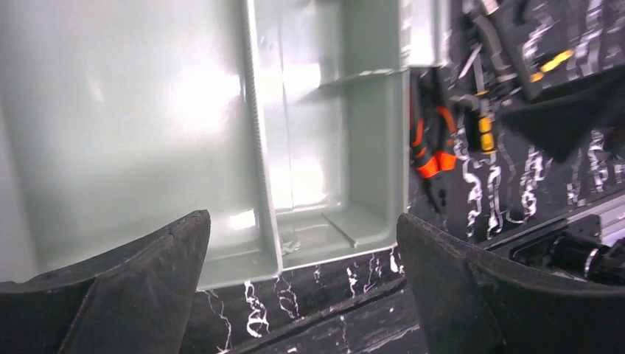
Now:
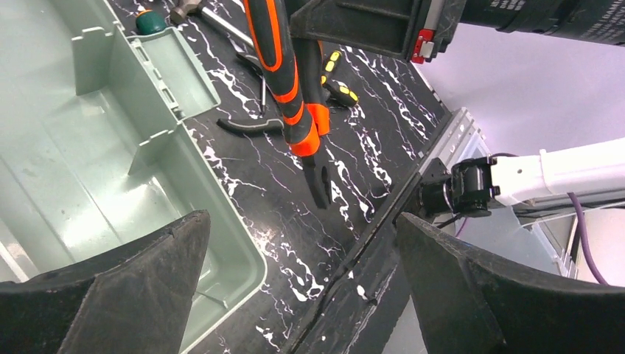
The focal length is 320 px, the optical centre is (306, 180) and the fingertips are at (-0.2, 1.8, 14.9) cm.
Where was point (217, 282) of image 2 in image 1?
[345, 217]
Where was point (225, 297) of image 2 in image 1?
[356, 238]
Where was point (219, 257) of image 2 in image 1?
[352, 196]
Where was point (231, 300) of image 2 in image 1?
[359, 243]
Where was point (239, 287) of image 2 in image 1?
[368, 236]
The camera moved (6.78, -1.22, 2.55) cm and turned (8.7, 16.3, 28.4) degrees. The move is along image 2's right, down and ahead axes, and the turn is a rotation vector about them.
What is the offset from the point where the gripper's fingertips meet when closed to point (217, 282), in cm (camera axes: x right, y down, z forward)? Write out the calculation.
In image 1: (345, 217)
Lens distortion: small
Corrected for the turn = (345, 217) rotated by (-8.7, -16.3, -28.4) degrees = (282, 264)
Disparity in x = 282 - 217 = 65 px
Pixels from centre = 282 - 306 = -24 px
Depth = (focal length · move right - pixels from centre · move ahead) / disparity = (320 · 6.78 - (-24) · 2.55) / 65 = (2169.6 - (-61.2)) / 65 = 2230.8 / 65 = 34.3 cm
Right of the camera ≈ -9.7 cm
Down from the camera ≈ 11.0 cm
From the fingertips = (right, down, depth) - fingertips = (-9.7, 11.0, 34.3) - (-0.2, 1.8, 14.9) = (-9.5, 9.2, 19.4) cm
Between the fingers? no
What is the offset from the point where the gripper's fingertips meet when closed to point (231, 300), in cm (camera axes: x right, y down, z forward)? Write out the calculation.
In image 1: (359, 243)
Lens distortion: small
Corrected for the turn = (359, 243) rotated by (-8.7, -16.3, -28.4) degrees = (307, 280)
Disparity in x = 307 - 231 = 76 px
Pixels from centre = 307 - 306 = 1 px
Depth = (focal length · move right - pixels from centre · move ahead) / disparity = (320 · 6.78 - 1 · 2.55) / 76 = (2169.6 - 2.55) / 76 = 2167.05 / 76 = 28.5 cm
Right of the camera = (x - centre x) · depth / focal length = (231 - 306) · 28.5 / 320 = -6.7 cm
Down from the camera = (y - centre y) · depth / focal length = (300 - 180) · 28.5 / 320 = 10.7 cm
From the fingertips = (right, down, depth) - fingertips = (-6.7, 10.7, 28.5) - (-0.2, 1.8, 14.9) = (-6.5, 8.9, 13.6) cm
Between the fingers? no
